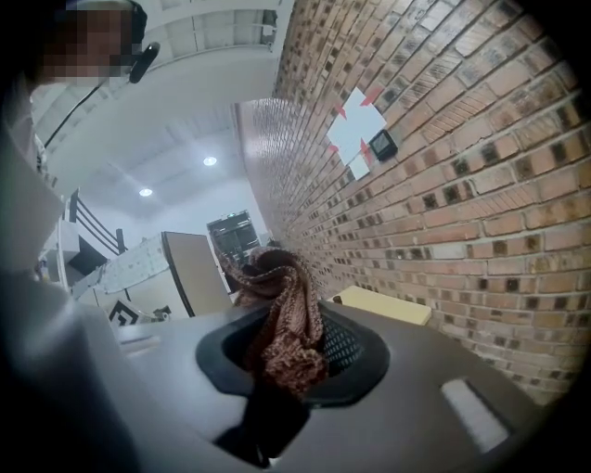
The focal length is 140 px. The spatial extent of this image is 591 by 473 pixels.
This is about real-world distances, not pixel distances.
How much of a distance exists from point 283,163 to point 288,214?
2.497ft

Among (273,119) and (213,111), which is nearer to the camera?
(273,119)

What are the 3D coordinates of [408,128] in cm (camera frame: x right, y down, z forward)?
(36.0, -33.9, 29.9)

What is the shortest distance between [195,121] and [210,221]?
150.29 inches

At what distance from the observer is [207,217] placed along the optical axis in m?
5.326

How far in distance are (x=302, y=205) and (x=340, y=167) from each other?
2.333 feet

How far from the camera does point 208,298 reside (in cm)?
163.5

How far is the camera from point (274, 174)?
1.894 m

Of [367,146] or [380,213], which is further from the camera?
[380,213]

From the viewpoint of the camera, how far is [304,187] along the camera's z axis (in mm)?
1180

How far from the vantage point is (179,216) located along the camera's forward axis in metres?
4.944

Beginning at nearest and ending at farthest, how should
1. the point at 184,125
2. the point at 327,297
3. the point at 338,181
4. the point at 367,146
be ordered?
the point at 367,146 → the point at 338,181 → the point at 327,297 → the point at 184,125

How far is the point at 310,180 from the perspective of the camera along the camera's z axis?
1037 millimetres

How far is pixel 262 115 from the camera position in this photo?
4.603 ft

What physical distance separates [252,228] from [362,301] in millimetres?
5568

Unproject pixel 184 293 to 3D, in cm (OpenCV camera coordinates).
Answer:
(-121.2, 63.4, 124.4)

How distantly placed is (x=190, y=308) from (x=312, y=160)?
186.3cm

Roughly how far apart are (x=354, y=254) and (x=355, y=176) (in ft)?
1.609

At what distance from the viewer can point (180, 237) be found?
59.86 inches

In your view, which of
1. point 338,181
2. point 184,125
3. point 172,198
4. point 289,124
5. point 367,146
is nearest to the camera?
point 367,146

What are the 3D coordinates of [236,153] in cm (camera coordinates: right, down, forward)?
(-258.0, -357.5, 524.4)

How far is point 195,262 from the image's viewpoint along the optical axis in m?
1.667

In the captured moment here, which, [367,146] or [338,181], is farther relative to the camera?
[338,181]
